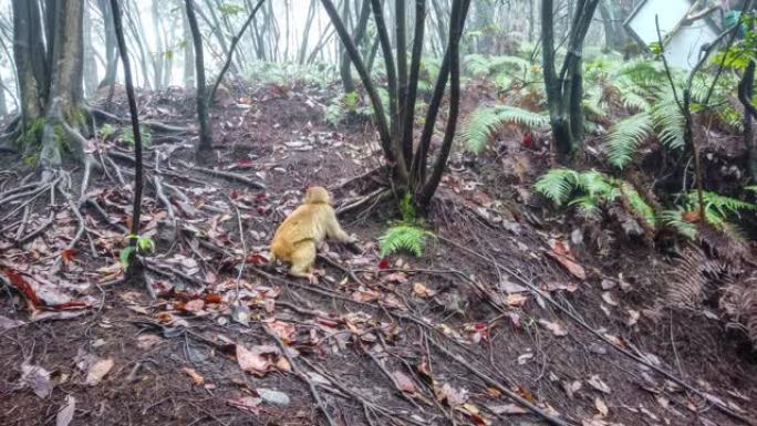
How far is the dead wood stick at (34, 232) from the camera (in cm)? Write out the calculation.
Edge pixels: (16, 245), (55, 213)
True size ≈ 45.2 cm
Size in the image = √((55 - 16)² + (245 - 213)²) = 50 px
Focal length ≈ 500 px
Distance from the camera = focal length · true size / size in the image = 500 · 45.2 / 50 = 452.0 cm
